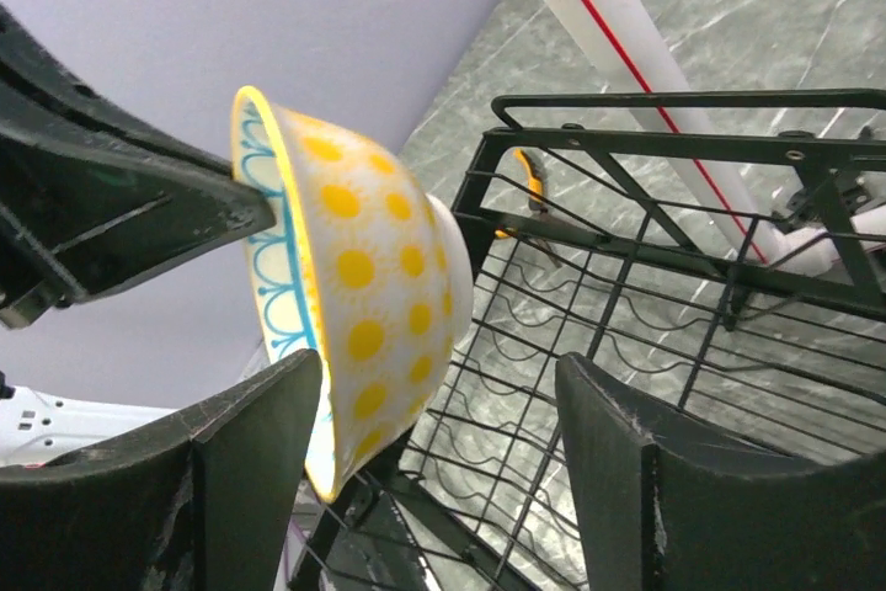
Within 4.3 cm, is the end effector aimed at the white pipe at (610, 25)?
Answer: No
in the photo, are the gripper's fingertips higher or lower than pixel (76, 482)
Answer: The gripper's fingertips are higher in the photo.
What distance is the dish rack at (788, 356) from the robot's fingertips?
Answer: roughly 33.3 cm
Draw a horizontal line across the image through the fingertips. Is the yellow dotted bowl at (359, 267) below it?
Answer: No.
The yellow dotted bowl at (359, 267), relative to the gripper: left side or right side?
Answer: Left.
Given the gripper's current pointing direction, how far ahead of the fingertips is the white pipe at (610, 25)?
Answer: Looks like 10.6 cm.
